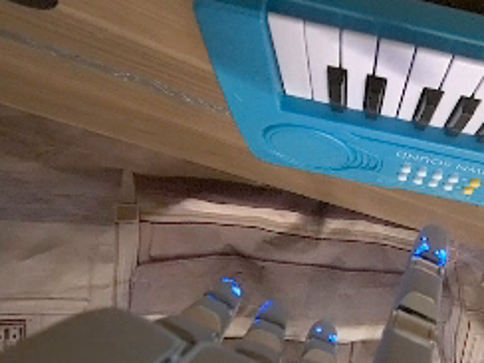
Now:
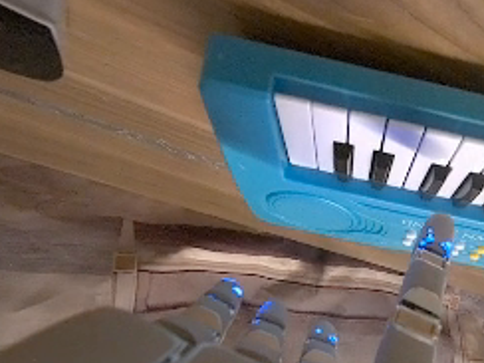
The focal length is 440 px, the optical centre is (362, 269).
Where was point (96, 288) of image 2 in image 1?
[99, 238]
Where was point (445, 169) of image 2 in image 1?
[437, 93]
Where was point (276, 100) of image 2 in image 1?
[270, 21]
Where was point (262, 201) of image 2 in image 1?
[260, 136]
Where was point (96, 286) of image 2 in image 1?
[99, 236]
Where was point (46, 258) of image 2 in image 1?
[49, 209]
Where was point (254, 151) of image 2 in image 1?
[250, 80]
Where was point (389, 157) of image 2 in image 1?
[382, 82]
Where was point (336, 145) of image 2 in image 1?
[330, 70]
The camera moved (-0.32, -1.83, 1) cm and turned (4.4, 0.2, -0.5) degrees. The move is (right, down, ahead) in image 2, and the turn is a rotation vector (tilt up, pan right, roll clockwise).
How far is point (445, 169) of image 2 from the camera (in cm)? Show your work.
Match in image 1: (437, 93)
Lens distortion: small, but non-square pixels can throw off triangulation
Depth ≈ 21.1 cm
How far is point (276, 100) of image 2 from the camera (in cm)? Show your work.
Match in image 1: (270, 21)
Lens distortion: small, but non-square pixels can throw off triangulation
Depth ≈ 18.5 cm
